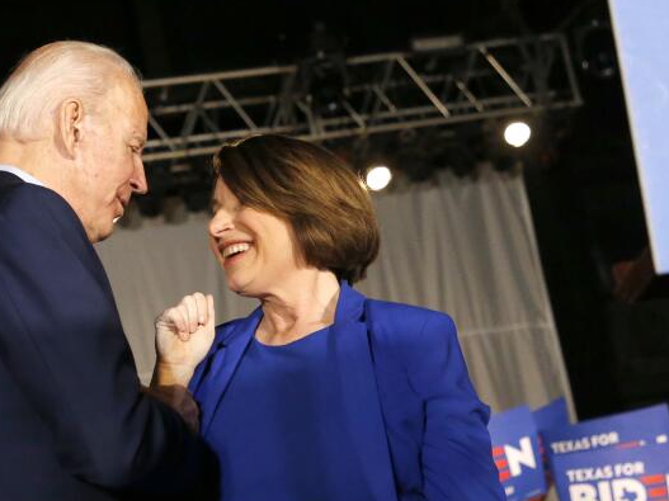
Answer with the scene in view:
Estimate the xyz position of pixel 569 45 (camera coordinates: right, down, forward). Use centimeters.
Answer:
(143, -125, 1009)

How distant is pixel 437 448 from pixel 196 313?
1.27ft

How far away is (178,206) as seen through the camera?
979 centimetres

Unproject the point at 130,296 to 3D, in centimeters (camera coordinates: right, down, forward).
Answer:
(-119, 27, 952)

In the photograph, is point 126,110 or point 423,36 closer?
point 126,110

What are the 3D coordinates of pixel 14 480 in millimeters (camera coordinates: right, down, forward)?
(-361, 259, 1832)

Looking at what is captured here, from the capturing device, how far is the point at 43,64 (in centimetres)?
216

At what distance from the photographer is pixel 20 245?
1.92 m

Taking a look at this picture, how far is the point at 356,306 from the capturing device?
224cm

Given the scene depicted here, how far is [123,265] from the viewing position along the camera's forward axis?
31.4ft

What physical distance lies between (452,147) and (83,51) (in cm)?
750

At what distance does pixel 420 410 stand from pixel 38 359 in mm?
528

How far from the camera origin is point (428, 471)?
2.09 m

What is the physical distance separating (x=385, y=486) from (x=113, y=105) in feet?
1.99

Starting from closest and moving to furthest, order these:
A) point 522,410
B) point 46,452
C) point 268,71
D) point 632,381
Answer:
point 46,452 → point 522,410 → point 268,71 → point 632,381

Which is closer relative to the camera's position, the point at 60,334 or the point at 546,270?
the point at 60,334

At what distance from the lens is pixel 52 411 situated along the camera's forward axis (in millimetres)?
1847

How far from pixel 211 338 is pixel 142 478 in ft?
1.32

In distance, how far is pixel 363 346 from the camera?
217 cm

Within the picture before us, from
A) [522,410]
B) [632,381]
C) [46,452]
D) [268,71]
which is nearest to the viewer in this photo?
[46,452]

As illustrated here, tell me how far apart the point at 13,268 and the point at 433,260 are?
809cm

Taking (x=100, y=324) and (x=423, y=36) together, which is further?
(x=423, y=36)

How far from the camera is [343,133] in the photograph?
9029 mm
